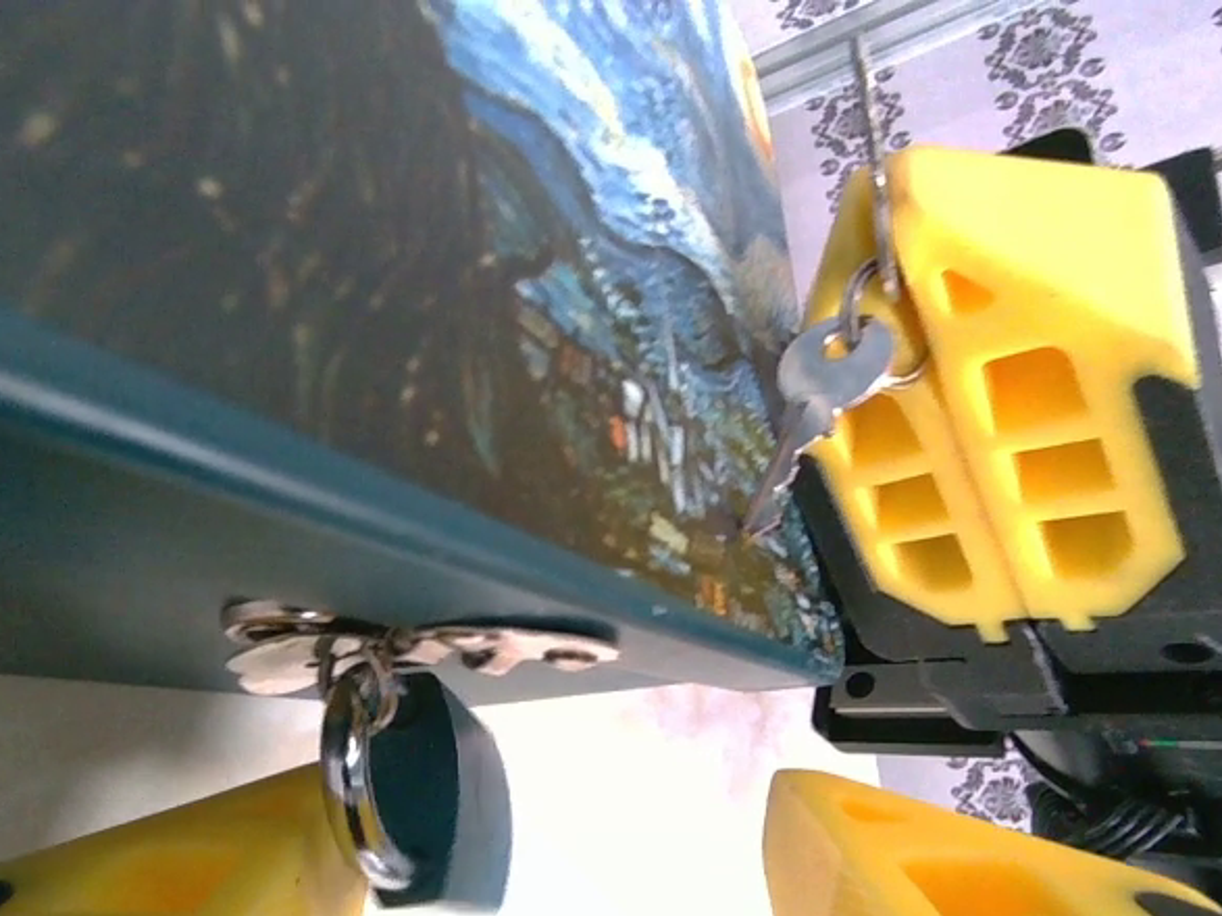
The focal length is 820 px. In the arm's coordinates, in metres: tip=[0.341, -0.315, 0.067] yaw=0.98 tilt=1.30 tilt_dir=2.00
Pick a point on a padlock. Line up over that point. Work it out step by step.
Padlock: at (431, 804)
Going straight down, the gripper lands at: (520, 809)
Offset right in the picture ≈ -0.018 m
Offset up in the picture ≈ -0.001 m
Picture right, in the arm's axes = (cos(yaw), sin(yaw)) = (cos(0.98), sin(0.98)) = (0.557, 0.830)
Picture up, in the arm's axes = (-sin(yaw), cos(yaw)) = (-0.830, 0.557)
Move = offset right × picture right + offset up × picture up = -0.018 × (0.557, 0.830) + (-0.001) × (-0.830, 0.557) = (-0.009, -0.015) m
Goal = tip + move = (0.341, -0.315) + (-0.009, -0.015) = (0.332, -0.330) m
Distance to move = √((-0.009)² + (-0.015)²) = 0.017 m
Lined up before the move (within 0.02 m)? 0.017 < 0.02, so yes
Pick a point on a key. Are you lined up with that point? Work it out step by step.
Key: at (821, 396)
Going straight down, the gripper lands at: (520, 809)
Offset right in the picture ≈ 0.002 m
Offset up in the picture ≈ 0.049 m
Picture right, in the arm's axes = (cos(yaw), sin(yaw)) = (cos(0.98), sin(0.98)) = (0.557, 0.830)
Picture up, in the arm's axes = (-sin(yaw), cos(yaw)) = (-0.830, 0.557)
Move = offset right × picture right + offset up × picture up = 0.002 × (0.557, 0.830) + 0.049 × (-0.830, 0.557) = (-0.040, 0.029) m
Goal = tip + move = (0.341, -0.315) + (-0.040, 0.029) = (0.301, -0.286) m
Distance to move = √((-0.040)² + 0.029²) = 0.049 m
Lined up (within 0.02 m)? 0.049 ≥ 0.02, so no
